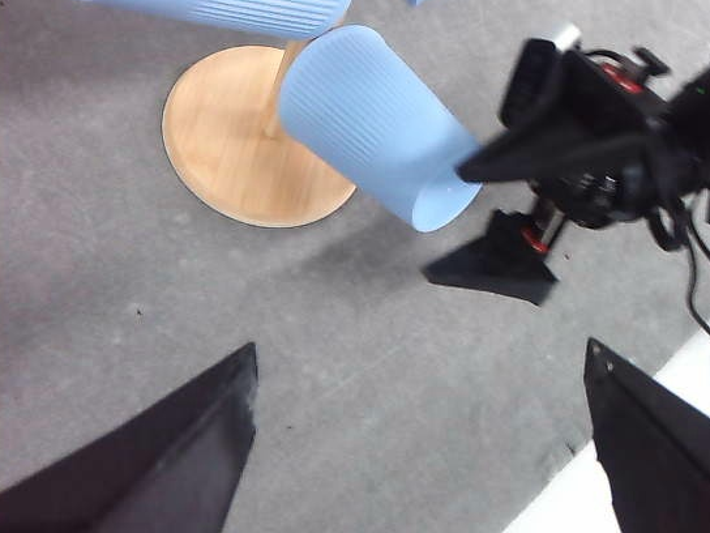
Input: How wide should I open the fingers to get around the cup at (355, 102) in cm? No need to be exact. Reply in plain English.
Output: Width-wise, the cup at (355, 102) comes in at 6 cm.
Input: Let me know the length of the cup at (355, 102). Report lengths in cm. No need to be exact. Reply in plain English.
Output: At full length, the cup at (355, 102) measures close to 12 cm.
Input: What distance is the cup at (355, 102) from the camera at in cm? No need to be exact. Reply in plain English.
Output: The cup at (355, 102) is at a depth of 30 cm.
